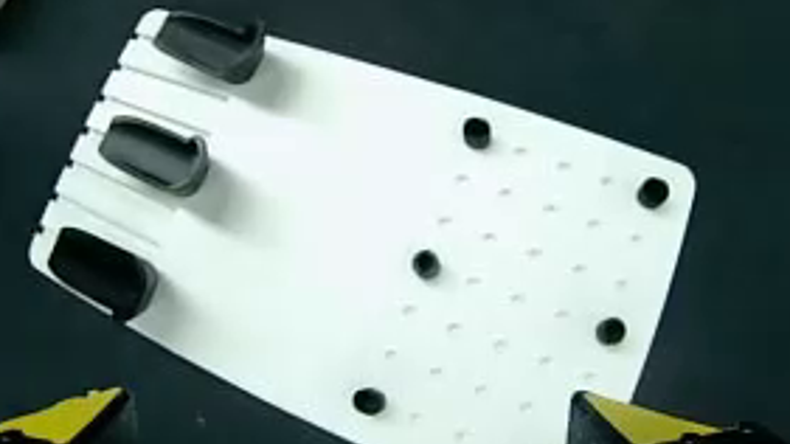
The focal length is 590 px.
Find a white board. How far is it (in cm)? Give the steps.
Position in the image: (344, 167)
Endpoints: (300, 417), (413, 79)
Span in the image = sqrt((413 - 300)^2 + (417 - 79)^2) = 356 px
Physical span ≈ 15.9 cm
Distance = focal length * physical span / span in the image = 590 * 15.9 / 356 = 26.4 cm
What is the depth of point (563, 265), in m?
0.231
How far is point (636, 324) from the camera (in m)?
0.218
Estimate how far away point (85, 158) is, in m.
0.298
